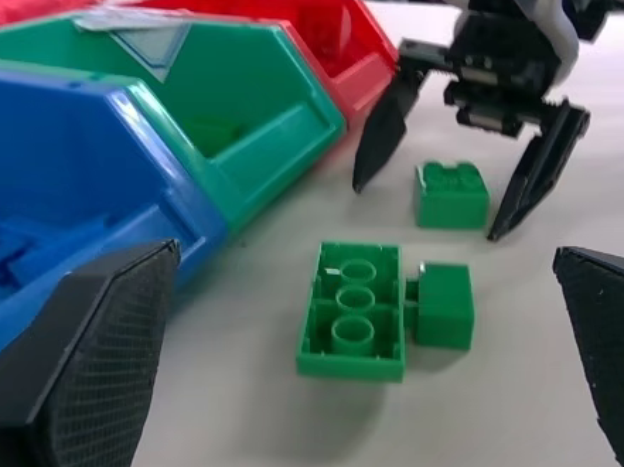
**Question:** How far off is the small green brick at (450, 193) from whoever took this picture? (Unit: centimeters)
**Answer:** approx. 25.7 cm

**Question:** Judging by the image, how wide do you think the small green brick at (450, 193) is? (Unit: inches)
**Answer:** approx. 1.3 in

